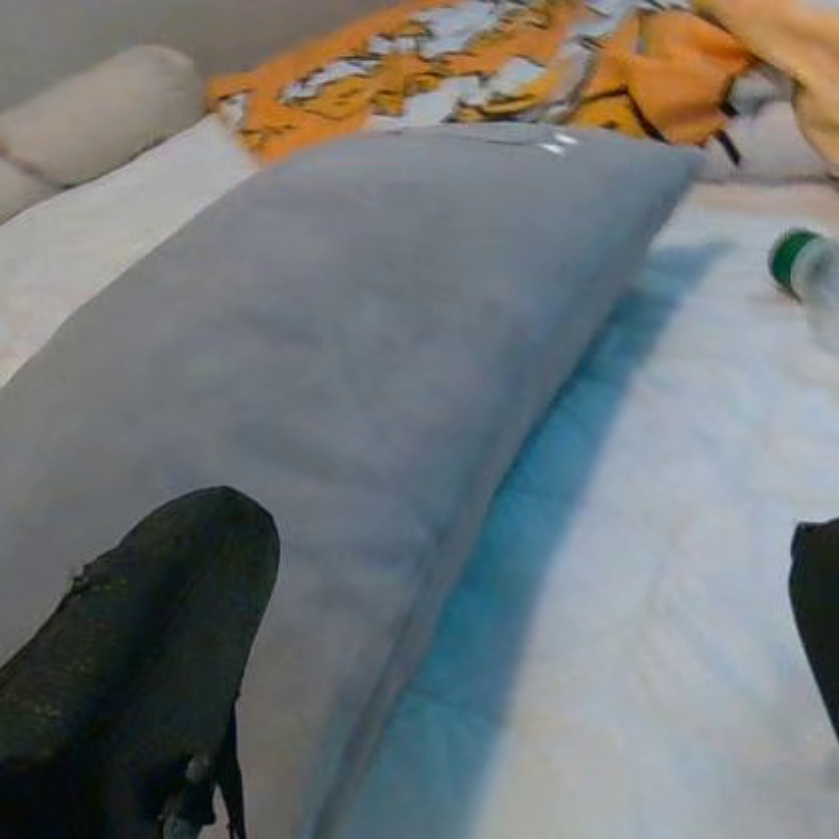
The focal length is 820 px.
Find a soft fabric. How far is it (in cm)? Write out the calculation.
Position in the image: (140, 81)
Endpoints: (12, 162), (196, 70)
Size in pixels = √((196 - 12)² + (162 - 70)²) = 206 px
Actual size ≈ 25.7 cm
Depth = focal length × actual size / size in pixels = 820 × 25.7 / 206 = 102.3 cm
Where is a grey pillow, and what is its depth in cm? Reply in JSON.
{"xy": [345, 347], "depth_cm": 28.1}
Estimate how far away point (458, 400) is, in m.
0.292
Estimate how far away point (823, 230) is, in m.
0.448
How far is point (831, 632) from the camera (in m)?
0.091
